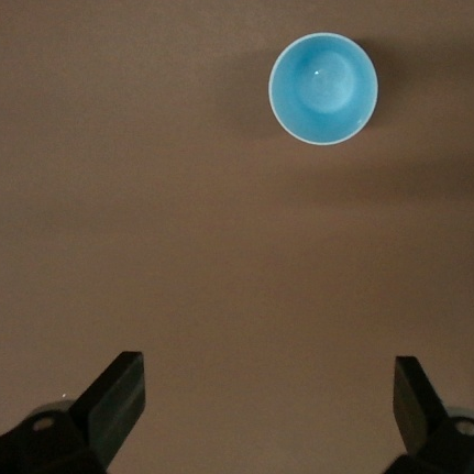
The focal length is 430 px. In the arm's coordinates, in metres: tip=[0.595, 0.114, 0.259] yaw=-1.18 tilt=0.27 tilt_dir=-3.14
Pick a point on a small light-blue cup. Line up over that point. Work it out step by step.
Small light-blue cup: pixel (323, 77)
Spot straight below the gripper: (313, 189)
Offset right in the picture ≈ 0.011 m
Offset up in the picture ≈ 0.104 m
Picture right, in the arm's axes = (cos(yaw), sin(yaw)) = (cos(-1.18), sin(-1.18)) = (0.381, -0.925)
Picture up, in the arm's axes = (-sin(yaw), cos(yaw)) = (0.925, 0.381)
Move = offset right × picture right + offset up × picture up = 0.011 × (0.381, -0.925) + 0.104 × (0.925, 0.381) = (0.100, 0.029) m
Target = tip + move = (0.595, 0.114) + (0.100, 0.029) = (0.695, 0.143) m
Length of the move = √(0.100² + 0.029²) = 0.104 m
Lined up already (within 0.02 m)? 0.104 ≥ 0.02, so no
